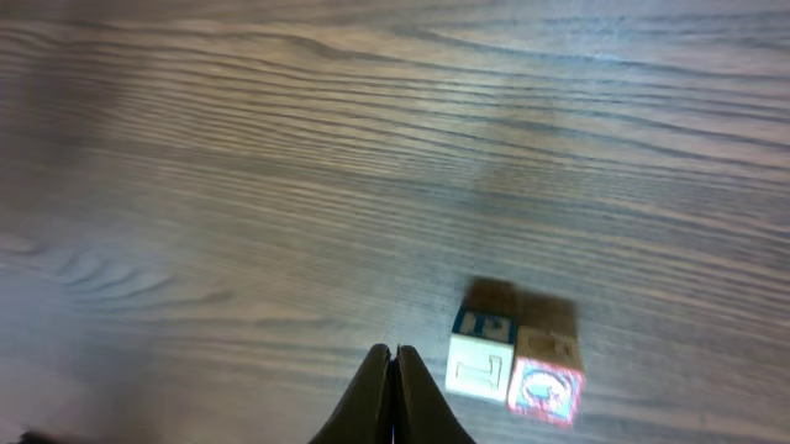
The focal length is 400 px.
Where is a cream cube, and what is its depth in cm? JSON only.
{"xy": [484, 332], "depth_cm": 19.3}
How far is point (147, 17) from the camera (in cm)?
23.5
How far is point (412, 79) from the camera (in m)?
0.197
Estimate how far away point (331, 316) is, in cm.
24.4
